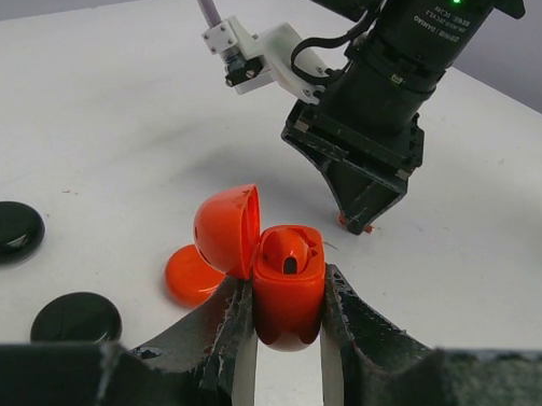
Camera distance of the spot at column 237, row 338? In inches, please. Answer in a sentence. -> Relative to the camera, the spot at column 237, row 338 sits at a depth of 3.5 inches.
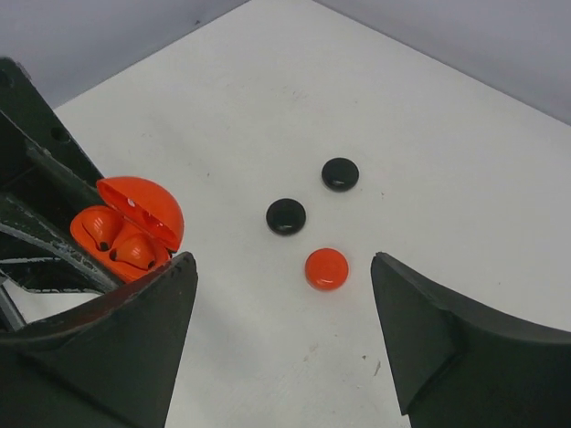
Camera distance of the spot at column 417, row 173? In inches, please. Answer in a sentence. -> Relative to the camera, the spot at column 417, row 173 sits at a depth of 18.9 inches.
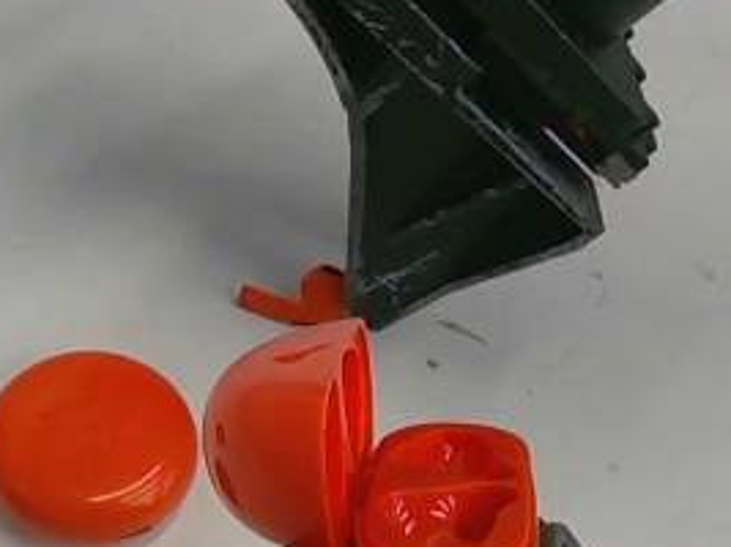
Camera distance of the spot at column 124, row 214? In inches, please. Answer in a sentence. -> Relative to the camera, the spot at column 124, row 214 sits at a depth of 12.5 inches.
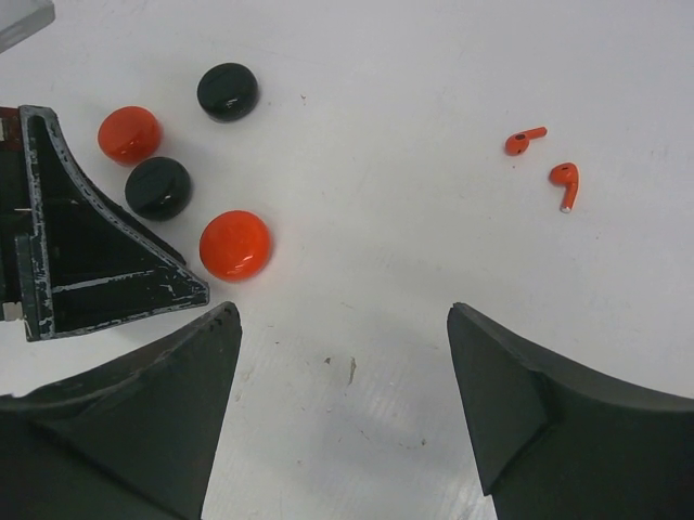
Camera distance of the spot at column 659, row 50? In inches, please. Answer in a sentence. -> Relative to the camera, the spot at column 659, row 50 sits at a depth of 11.7 inches.
